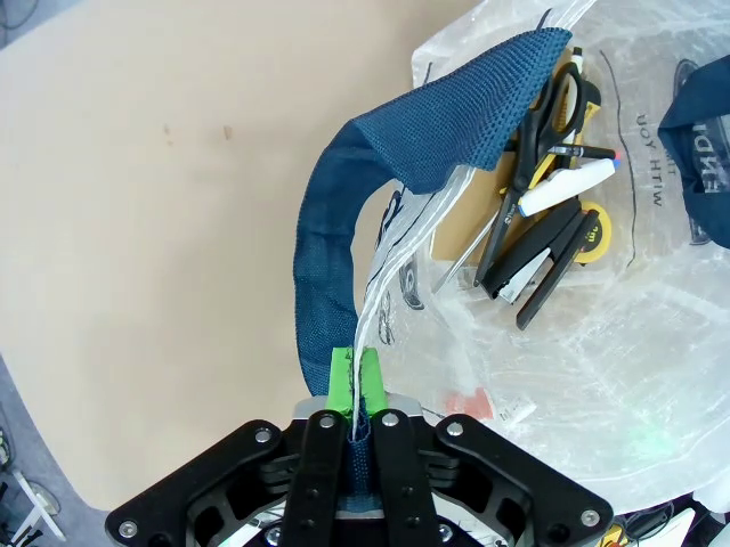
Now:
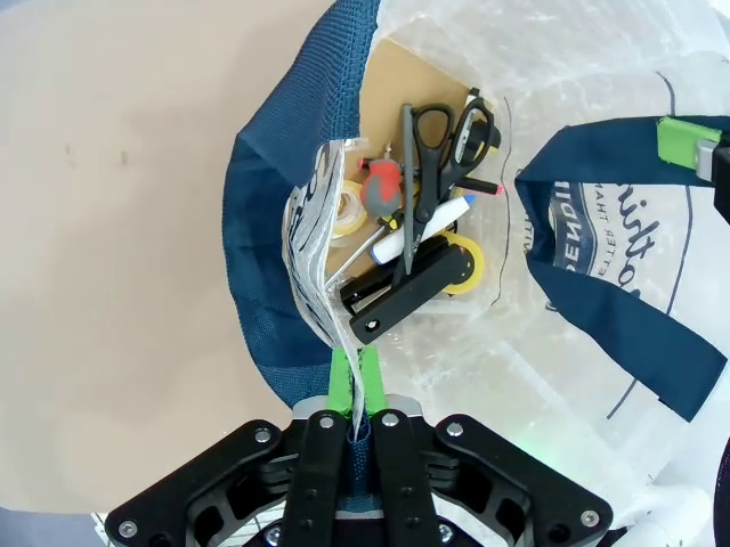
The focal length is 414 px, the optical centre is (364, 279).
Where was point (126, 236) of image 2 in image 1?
[236, 210]
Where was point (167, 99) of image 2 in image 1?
[270, 68]
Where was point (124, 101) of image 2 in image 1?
[225, 74]
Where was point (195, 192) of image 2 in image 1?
[309, 159]
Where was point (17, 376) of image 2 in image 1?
[117, 366]
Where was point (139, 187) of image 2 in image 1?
[248, 159]
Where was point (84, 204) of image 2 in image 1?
[189, 180]
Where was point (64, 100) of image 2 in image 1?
[158, 78]
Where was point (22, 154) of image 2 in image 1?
[116, 136]
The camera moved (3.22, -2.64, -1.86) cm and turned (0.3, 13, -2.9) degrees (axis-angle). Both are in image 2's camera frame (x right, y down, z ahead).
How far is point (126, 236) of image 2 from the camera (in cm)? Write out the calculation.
Match in image 1: (236, 210)
Lens distortion: too large to triangulate
Depth ~ 33.0 cm
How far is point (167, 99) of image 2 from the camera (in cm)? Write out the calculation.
Match in image 1: (270, 68)
Lens distortion: too large to triangulate
Depth ~ 30.9 cm
